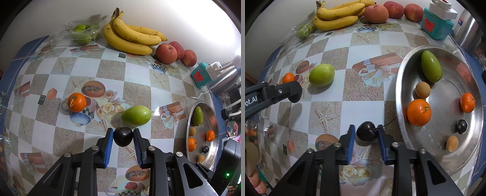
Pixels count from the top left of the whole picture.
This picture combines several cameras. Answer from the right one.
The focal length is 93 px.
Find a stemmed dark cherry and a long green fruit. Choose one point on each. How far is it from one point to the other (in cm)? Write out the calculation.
Stemmed dark cherry: at (367, 131), depth: about 11.4 cm
Long green fruit: at (432, 68), depth: about 11.0 cm
Difference across the image: about 13.7 cm
Depth difference = 11.4 - 11.0 = 0.4 cm
Straight-line distance = sqrt(difference across the image^2 + depth difference^2) = sqrt(13.7^2 + 0.4^2) = 13.7 cm
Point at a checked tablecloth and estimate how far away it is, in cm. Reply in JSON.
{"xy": [359, 53], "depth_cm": 16.7}
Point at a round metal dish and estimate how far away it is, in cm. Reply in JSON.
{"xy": [400, 84], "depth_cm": 10.8}
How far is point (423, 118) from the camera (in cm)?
9.7
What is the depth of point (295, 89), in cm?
10.1
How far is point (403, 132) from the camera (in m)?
0.09
